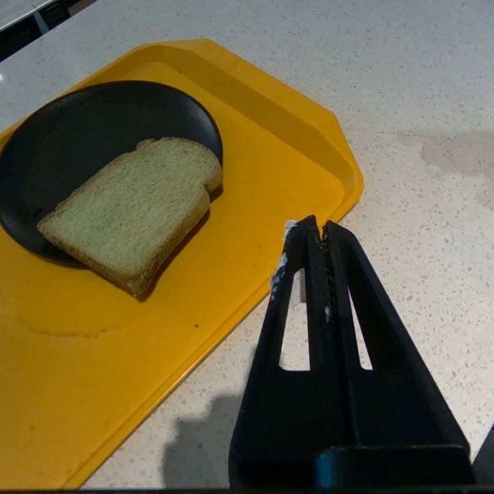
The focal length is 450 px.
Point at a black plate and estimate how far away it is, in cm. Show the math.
Position in the image: (88, 127)
Edges: (2, 226), (187, 95)
Apparent size = √((187 − 2)² + (226 − 95)²) = 227 px
Actual size ≈ 20.0 cm
Depth = focal length × actual size ÷ apparent size = 450 × 20.0 ÷ 227 = 39.6 cm
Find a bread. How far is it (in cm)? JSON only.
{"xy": [130, 213], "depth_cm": 34.3}
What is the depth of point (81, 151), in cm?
40.7
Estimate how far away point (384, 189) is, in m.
0.399
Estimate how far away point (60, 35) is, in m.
0.512
